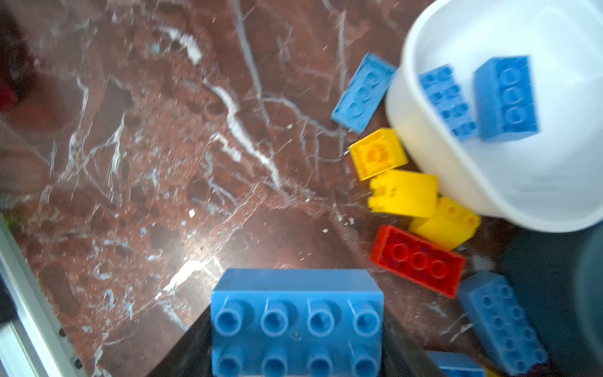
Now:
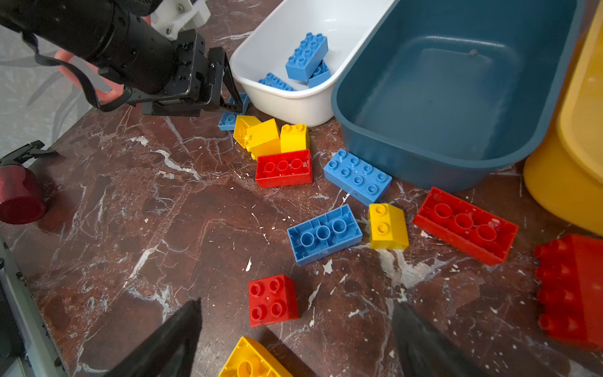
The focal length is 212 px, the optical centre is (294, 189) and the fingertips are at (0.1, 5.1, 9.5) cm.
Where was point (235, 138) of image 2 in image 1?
[351, 149]
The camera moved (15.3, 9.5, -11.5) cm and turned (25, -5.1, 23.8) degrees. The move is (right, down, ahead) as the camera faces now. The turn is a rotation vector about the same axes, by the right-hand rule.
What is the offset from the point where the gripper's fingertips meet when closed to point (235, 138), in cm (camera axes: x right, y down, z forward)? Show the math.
Match in image 1: (351, 149)
Lens distortion: small
Without the rotation = (351, 149) rotated by (-25, 5.1, -23.8) degrees = (369, 216)
Disparity in x = 369 - 235 = 134 px
Pixels from centre = 369 - 294 = 75 px
Depth = (focal length * move right - pixels from centre * move ahead) / disparity = (212 * 15.3 - 75 * (-11.5)) / 134 = (3243.6 - (-862.5)) / 134 = 4106.1 / 134 = 30.6 cm
Right of the camera ≈ -8.5 cm
Down from the camera ≈ -6.9 cm
Offset = (right, down, depth) - fingertips = (-8.5, -6.9, 30.6) - (0.1, 5.1, 9.5) = (-8.6, -12.0, 21.1) cm
Between the fingers? no
